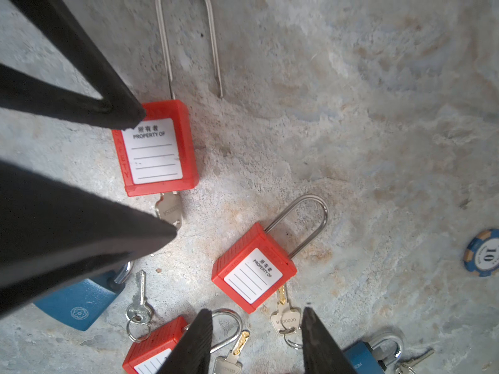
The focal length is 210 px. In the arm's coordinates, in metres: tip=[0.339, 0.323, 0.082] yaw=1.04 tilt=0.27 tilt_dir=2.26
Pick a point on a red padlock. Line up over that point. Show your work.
Red padlock: pixel (254, 268)
Spot straight below the gripper: (242, 268)
Error right in the image ≈ 0.008 m
Error up in the image ≈ 0.000 m
Image right, in the arm's axes = (cos(yaw), sin(yaw)) = (cos(1.04), sin(1.04)) = (0.506, 0.862)
Image up, in the arm's axes = (-sin(yaw), cos(yaw)) = (-0.862, 0.506)
Move = error right × image right + error up × image up = 0.008 × (0.506, 0.862) + 0.000 × (-0.862, 0.506) = (0.004, 0.007) m
New position = tip + move = (0.339, 0.323) + (0.004, 0.007) = (0.343, 0.330) m
Length of the move = √(0.004² + 0.007²) = 0.008 m
Lined up before moving (within 0.02 m)? 0.008 < 0.02, so yes
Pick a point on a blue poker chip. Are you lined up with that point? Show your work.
Blue poker chip: pixel (491, 244)
Spot straight below the gripper: (242, 268)
Error right in the image ≈ 0.203 m
Error up in the image ≈ 0.001 m
Image right, in the arm's axes = (cos(yaw), sin(yaw)) = (cos(1.04), sin(1.04)) = (0.506, 0.862)
Image up, in the arm's axes = (-sin(yaw), cos(yaw)) = (-0.862, 0.506)
Move = error right × image right + error up × image up = 0.203 × (0.506, 0.862) + 0.001 × (-0.862, 0.506) = (0.102, 0.175) m
New position = tip + move = (0.339, 0.323) + (0.102, 0.175) = (0.441, 0.498) m
Length of the move = √(0.102² + 0.175²) = 0.203 m
Lined up (within 0.02 m)? 0.203 ≥ 0.02, so no
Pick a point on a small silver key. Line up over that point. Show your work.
Small silver key: pixel (138, 313)
Spot straight below the gripper: (242, 268)
Error right in the image ≈ -0.078 m
Error up in the image ≈ -0.042 m
Image right, in the arm's axes = (cos(yaw), sin(yaw)) = (cos(1.04), sin(1.04)) = (0.506, 0.862)
Image up, in the arm's axes = (-sin(yaw), cos(yaw)) = (-0.862, 0.506)
Move = error right × image right + error up × image up = -0.078 × (0.506, 0.862) + (-0.042) × (-0.862, 0.506) = (-0.003, -0.088) m
New position = tip + move = (0.339, 0.323) + (-0.003, -0.088) = (0.336, 0.235) m
Length of the move = √((-0.003)² + (-0.088)²) = 0.088 m
Lined up before moving (within 0.02 m)? 0.088 ≥ 0.02, so no
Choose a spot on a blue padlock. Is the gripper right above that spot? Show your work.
Blue padlock: pixel (76, 304)
Spot straight below the gripper: (242, 268)
Error right in the image ≈ -0.109 m
Error up in the image ≈ -0.021 m
Image right, in the arm's axes = (cos(yaw), sin(yaw)) = (cos(1.04), sin(1.04)) = (0.506, 0.862)
Image up, in the arm's axes = (-sin(yaw), cos(yaw)) = (-0.862, 0.506)
Move = error right × image right + error up × image up = -0.109 × (0.506, 0.862) + (-0.021) × (-0.862, 0.506) = (-0.037, -0.105) m
New position = tip + move = (0.339, 0.323) + (-0.037, -0.105) = (0.302, 0.218) m
Length of the move = √((-0.037)² + (-0.105)²) = 0.111 m
Lined up (within 0.02 m)? 0.111 ≥ 0.02, so no
